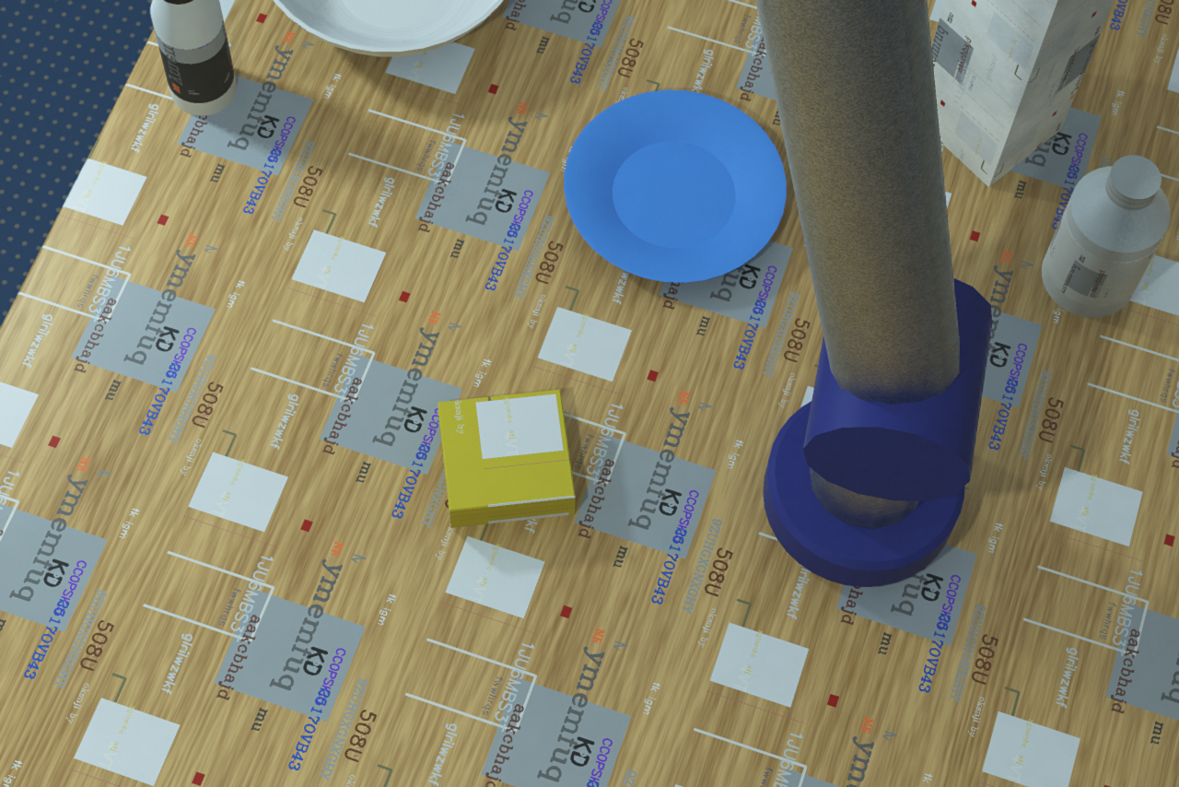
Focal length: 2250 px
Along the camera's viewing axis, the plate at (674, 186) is 1.44 metres out.
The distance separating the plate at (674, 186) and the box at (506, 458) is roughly 0.23 metres.
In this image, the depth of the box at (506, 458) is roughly 1.33 metres.
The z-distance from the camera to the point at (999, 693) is 1.31 metres.
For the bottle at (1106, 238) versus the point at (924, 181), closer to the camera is the point at (924, 181).
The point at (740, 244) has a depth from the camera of 1.42 metres.
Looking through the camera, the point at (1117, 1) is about 1.52 metres away.
